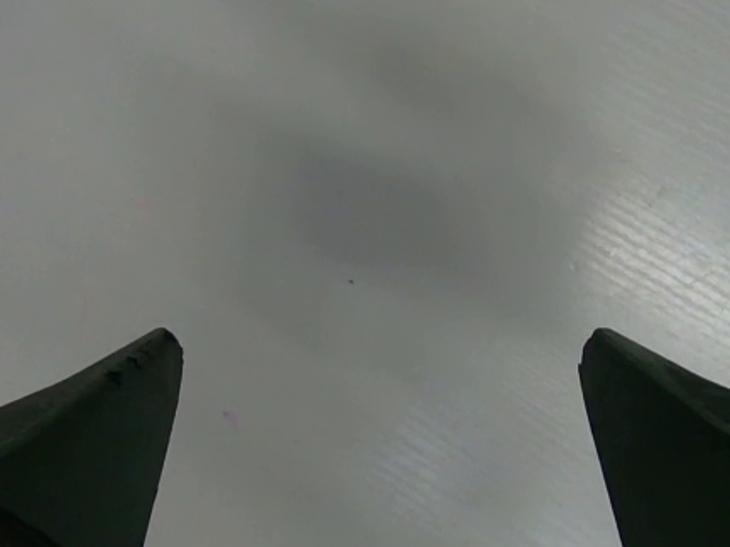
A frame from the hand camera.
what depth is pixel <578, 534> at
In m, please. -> About 0.299 m
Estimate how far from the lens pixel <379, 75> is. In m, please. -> About 0.282 m
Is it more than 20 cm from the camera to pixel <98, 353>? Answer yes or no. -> Yes
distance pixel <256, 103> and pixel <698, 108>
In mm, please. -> About 187 mm
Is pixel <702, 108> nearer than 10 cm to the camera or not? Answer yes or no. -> No
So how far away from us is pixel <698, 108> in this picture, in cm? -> About 25.7 cm
